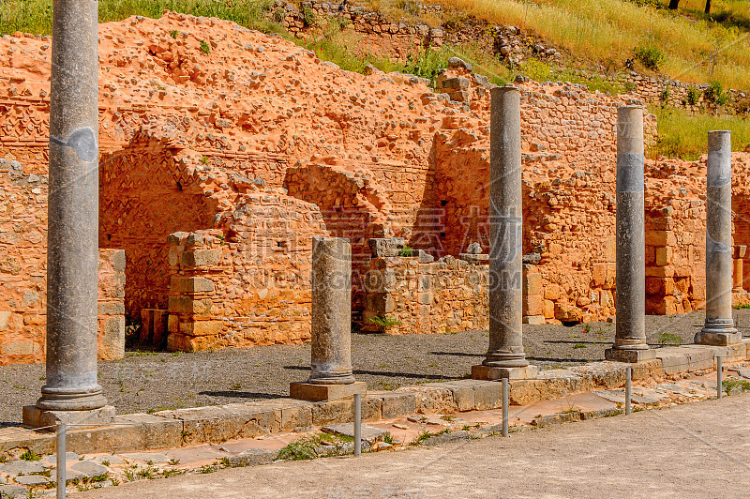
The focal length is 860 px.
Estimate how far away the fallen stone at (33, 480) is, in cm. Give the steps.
Endpoints: (14, 480), (48, 480)
Real size ≈ 24.6 cm
Apparent size = 48 - 14 = 34 px
Distance from the camera = focal length · real size / apparent size = 860 · 24.6 / 34 = 622.2 cm
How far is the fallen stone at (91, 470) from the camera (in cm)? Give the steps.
Endpoints: (75, 463), (105, 474)
Real size ≈ 24.1 cm
Apparent size = √((105 - 75)² + (474 - 463)²) = 32 px
Distance from the camera = focal length · real size / apparent size = 860 · 24.1 / 32 = 647.7 cm
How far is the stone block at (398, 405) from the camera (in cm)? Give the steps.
Endpoints: (381, 405), (415, 405)
Real size ≈ 36.2 cm
Apparent size = 415 - 381 = 34 px
Distance from the camera = focal length · real size / apparent size = 860 · 36.2 / 34 = 915.6 cm
